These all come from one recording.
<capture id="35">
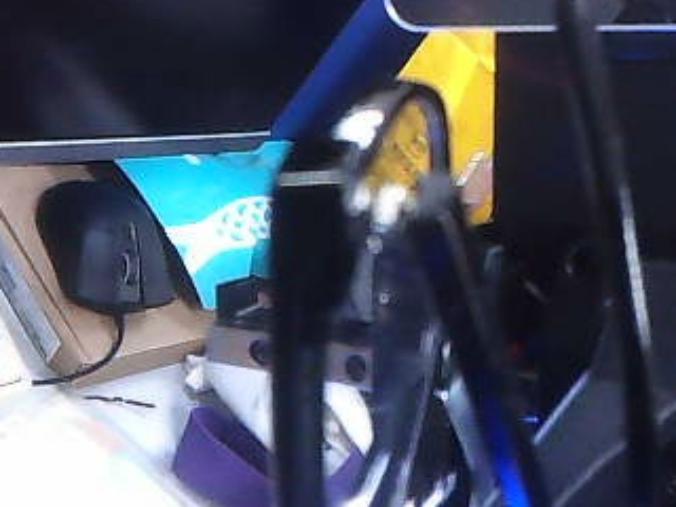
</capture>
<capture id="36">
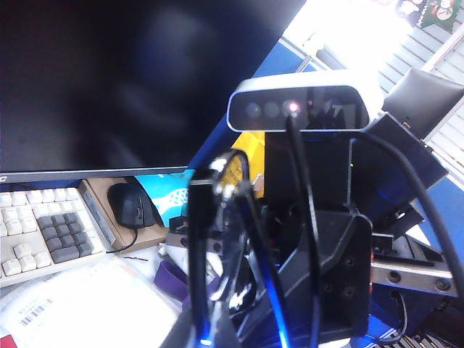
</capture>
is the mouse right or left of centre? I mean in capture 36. left
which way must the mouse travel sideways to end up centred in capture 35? right
